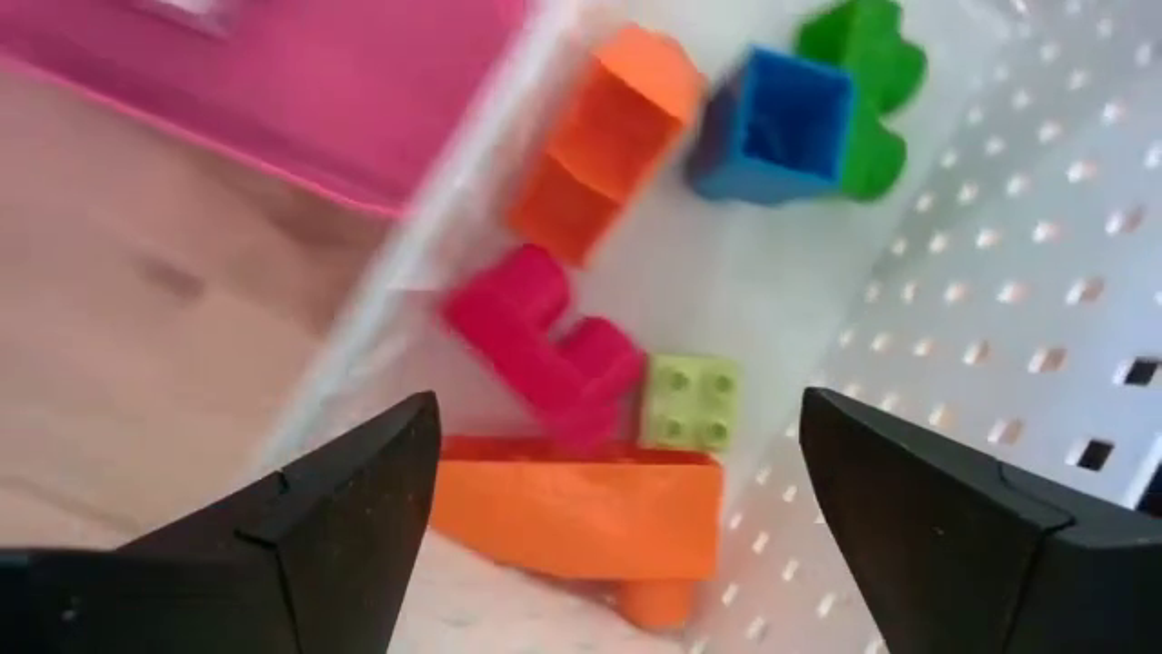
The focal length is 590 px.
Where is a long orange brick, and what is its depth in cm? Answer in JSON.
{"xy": [578, 515], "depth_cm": 19.1}
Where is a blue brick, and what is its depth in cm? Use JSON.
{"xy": [779, 124], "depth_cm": 18.8}
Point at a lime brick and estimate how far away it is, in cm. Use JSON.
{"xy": [690, 400], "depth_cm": 20.7}
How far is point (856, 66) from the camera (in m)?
0.184
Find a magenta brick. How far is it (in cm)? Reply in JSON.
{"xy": [547, 346], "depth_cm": 18.5}
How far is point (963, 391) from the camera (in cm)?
16.3
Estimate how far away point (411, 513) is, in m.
0.091
